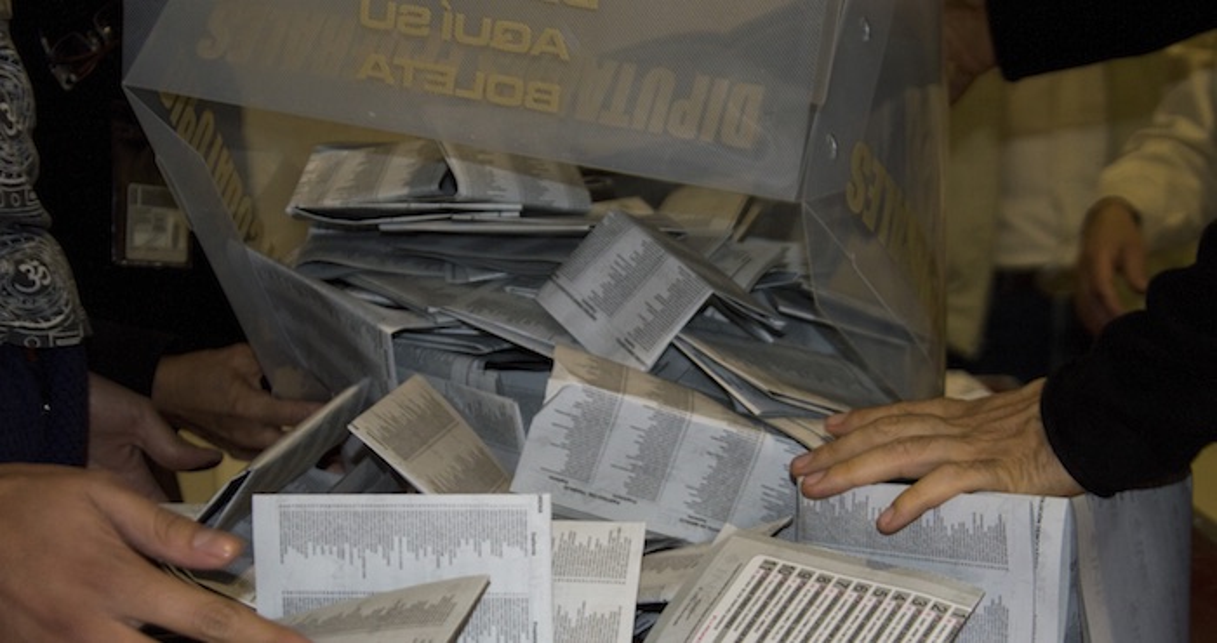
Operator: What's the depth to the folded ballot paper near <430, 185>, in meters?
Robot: The depth is 1.429 meters.
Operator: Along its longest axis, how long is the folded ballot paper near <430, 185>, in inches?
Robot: Approximately 7.9 inches.
